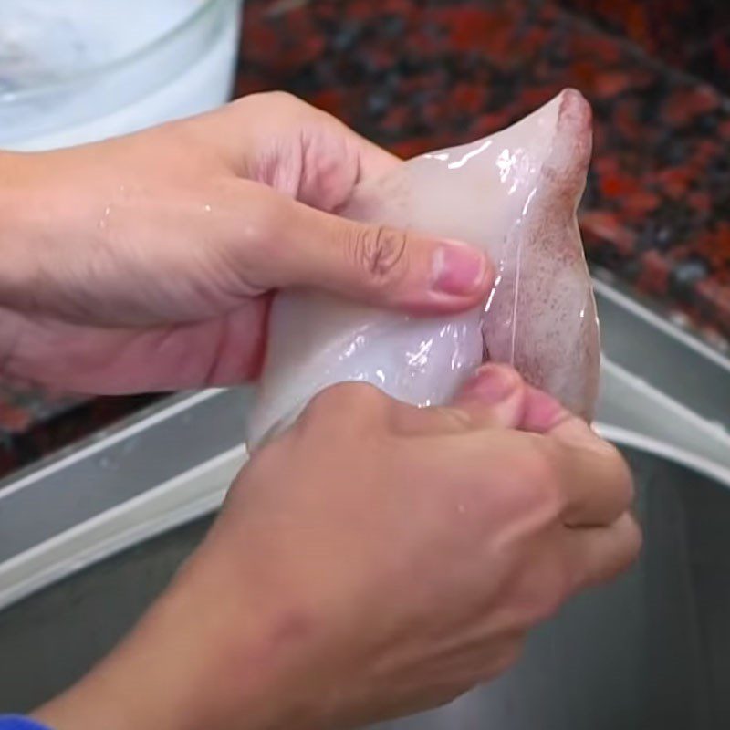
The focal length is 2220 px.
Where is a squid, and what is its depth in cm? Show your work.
Pixel: (516, 311)
Opposite edges: (248, 443), (590, 152)
Apparent span = sqrt((590 - 248)**2 + (443 - 152)**2) = 449 px
Real span ~ 12.5 cm
Depth = focal length * real span / apparent span = 2220 * 12.5 / 449 = 61.8 cm
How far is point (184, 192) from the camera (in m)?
0.617
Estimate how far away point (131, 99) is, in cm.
75.6
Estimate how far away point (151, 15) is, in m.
0.812
